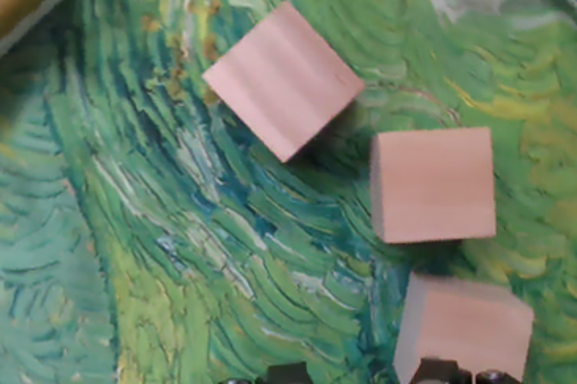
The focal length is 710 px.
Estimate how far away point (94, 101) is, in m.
0.407
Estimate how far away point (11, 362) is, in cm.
40.6
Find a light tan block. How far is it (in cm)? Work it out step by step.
Position in the image: (283, 79)
Endpoints: (243, 37), (324, 126)
Size in the image = √((324 − 243)² + (126 − 37)²) = 120 px
Physical size ≈ 6.1 cm
Distance from the camera = focal length × physical size ÷ size in the image = 710 × 6.1 ÷ 120 = 36.1 cm
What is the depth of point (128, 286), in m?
0.413
